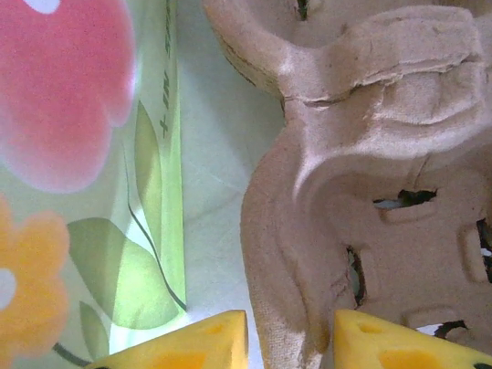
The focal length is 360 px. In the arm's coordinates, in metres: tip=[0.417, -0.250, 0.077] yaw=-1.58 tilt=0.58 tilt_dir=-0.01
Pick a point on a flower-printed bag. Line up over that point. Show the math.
Flower-printed bag: at (74, 156)
Where the gripper would land: (289, 329)
Gap right in the image ≈ -0.043 m
Gap up in the image ≈ 0.040 m
Image right, in the arm's axes = (cos(yaw), sin(yaw)) = (cos(-1.58), sin(-1.58)) = (-0.009, -1.000)
Image up, in the arm's axes = (-sin(yaw), cos(yaw)) = (1.000, -0.009)
Move = gap right · image right + gap up · image up = -0.043 · (-0.009, -1.000) + 0.040 · (1.000, -0.009) = (0.040, 0.043) m
New position = tip + move = (0.417, -0.250) + (0.040, 0.043) = (0.457, -0.207) m
Length of the move = √(0.040² + 0.043²) = 0.059 m
Lined up to begin with (within 0.02 m)? 0.059 ≥ 0.02, so no
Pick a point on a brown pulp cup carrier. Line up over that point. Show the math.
Brown pulp cup carrier: at (411, 156)
Where the gripper would land: (289, 329)
Gap right in the image ≈ 0.031 m
Gap up in the image ≈ 0.044 m
Image right, in the arm's axes = (cos(yaw), sin(yaw)) = (cos(-1.58), sin(-1.58)) = (-0.009, -1.000)
Image up, in the arm's axes = (-sin(yaw), cos(yaw)) = (1.000, -0.009)
Move = gap right · image right + gap up · image up = 0.031 · (-0.009, -1.000) + 0.044 · (1.000, -0.009) = (0.044, -0.031) m
New position = tip + move = (0.417, -0.250) + (0.044, -0.031) = (0.461, -0.281) m
Length of the move = √(0.044² + (-0.031)²) = 0.054 m
Lined up to begin with (within 0.02 m)? 0.054 ≥ 0.02, so no
